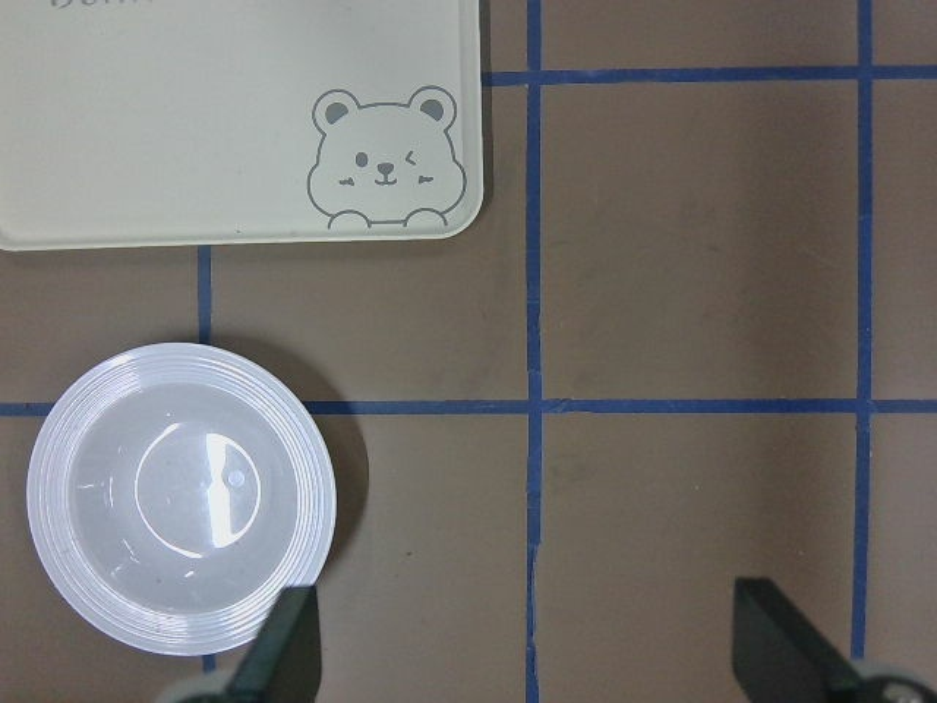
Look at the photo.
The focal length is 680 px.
<question>From the tips of the fingers, how far forward along the approach axis is the plate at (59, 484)? Round it.</question>
<answer>0.32 metres from the fingertips.</answer>
<question>Tell me whether the plate is left or right of the end effector.</question>
<answer>Left, as far as I can tell.</answer>
